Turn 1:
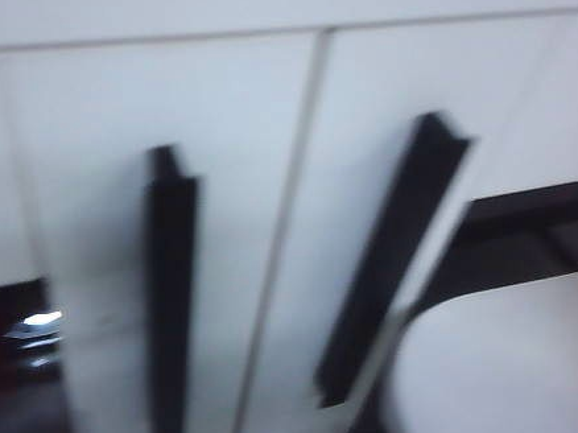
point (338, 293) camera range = 8.2 inches
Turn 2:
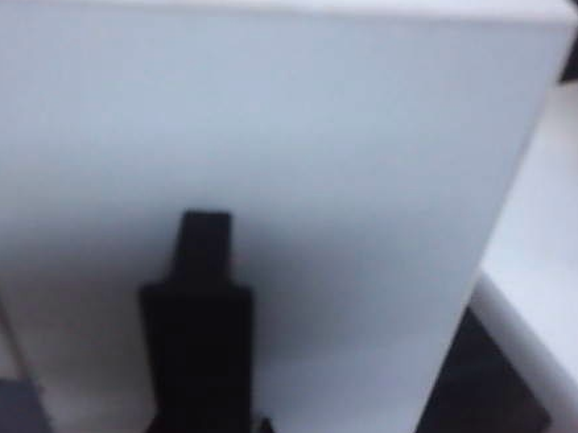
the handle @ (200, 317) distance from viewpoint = 2.4 inches
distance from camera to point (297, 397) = 3.6 inches
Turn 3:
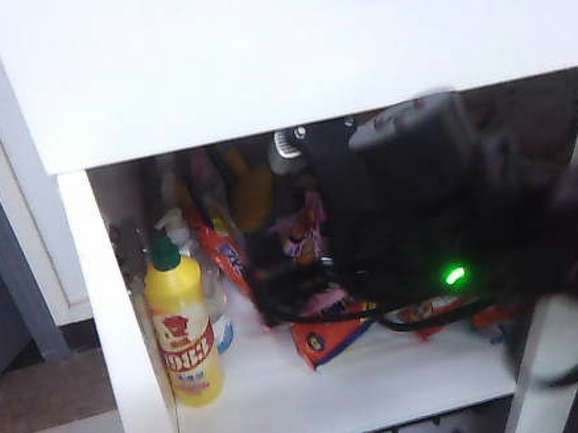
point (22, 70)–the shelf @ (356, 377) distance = 20.7 inches
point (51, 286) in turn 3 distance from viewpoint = 50.4 inches
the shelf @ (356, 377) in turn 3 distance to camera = 28.3 inches
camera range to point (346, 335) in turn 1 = 8.4 inches
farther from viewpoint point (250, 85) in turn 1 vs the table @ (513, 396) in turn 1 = the table @ (513, 396) in turn 1
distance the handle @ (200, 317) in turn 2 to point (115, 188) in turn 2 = 0.6 inches
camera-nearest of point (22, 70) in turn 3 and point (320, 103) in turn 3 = point (22, 70) in turn 3
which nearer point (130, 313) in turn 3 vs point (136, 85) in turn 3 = point (130, 313) in turn 3
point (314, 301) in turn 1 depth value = 8.1 inches
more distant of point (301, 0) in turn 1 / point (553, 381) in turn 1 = point (553, 381) in turn 1
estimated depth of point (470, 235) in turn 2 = 2.8 inches
